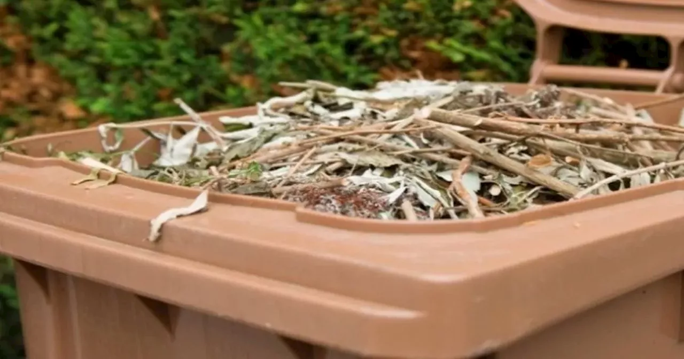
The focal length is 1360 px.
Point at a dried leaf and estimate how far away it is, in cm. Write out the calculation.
Pixel: (371, 158)
Edge pixels: (337, 155), (404, 163)
Size in pixels = sqrt((404 - 337)**2 + (163 - 155)**2) = 67 px
Physical size ~ 7.5 cm
Depth = focal length * physical size / size in pixels = 1360 * 7.5 / 67 = 152.2 cm
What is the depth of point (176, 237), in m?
1.304
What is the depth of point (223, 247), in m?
1.267
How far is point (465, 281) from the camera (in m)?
1.135
